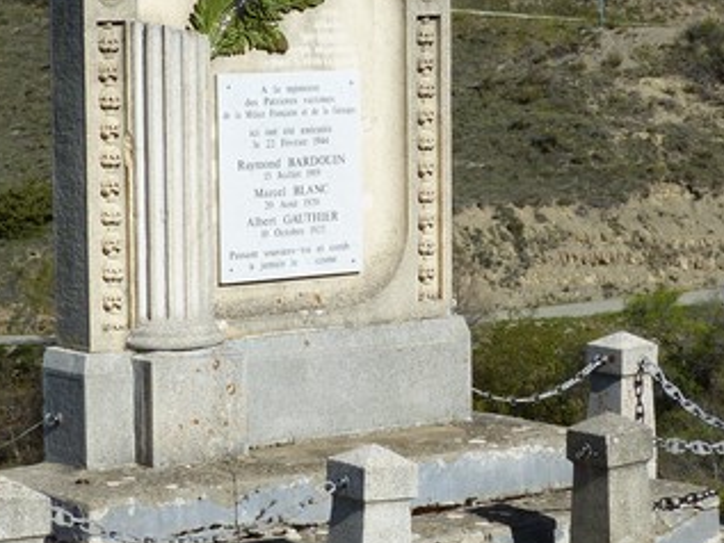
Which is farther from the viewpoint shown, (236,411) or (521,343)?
(521,343)

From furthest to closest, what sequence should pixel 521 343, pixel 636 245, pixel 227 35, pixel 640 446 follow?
pixel 636 245, pixel 521 343, pixel 227 35, pixel 640 446

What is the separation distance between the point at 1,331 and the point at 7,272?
1516 mm

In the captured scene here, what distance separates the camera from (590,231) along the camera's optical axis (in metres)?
36.0

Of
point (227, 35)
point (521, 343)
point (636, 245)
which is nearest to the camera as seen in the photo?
point (227, 35)

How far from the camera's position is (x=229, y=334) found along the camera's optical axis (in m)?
10.9

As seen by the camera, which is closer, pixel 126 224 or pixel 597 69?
pixel 126 224

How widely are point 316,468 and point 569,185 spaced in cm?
2703

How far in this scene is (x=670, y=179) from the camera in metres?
37.7

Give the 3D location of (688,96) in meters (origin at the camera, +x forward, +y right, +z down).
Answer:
(41.10, 6.37, -3.41)

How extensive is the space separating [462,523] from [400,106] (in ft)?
8.81

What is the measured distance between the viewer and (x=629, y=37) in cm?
4309

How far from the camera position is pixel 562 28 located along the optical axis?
43.4 metres

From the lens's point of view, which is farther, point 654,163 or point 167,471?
point 654,163

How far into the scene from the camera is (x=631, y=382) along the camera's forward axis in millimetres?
11492

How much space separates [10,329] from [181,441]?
22.4 m

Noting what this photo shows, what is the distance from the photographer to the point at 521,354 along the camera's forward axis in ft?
77.2

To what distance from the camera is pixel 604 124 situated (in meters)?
39.6

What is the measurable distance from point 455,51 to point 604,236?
773cm

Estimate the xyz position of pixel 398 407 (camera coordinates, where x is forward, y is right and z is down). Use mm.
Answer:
(11418, 199, 740)

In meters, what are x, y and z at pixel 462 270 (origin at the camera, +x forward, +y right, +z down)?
(34.08, 1.63, -0.02)

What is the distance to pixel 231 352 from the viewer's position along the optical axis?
10638 mm

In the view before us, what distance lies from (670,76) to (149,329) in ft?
106
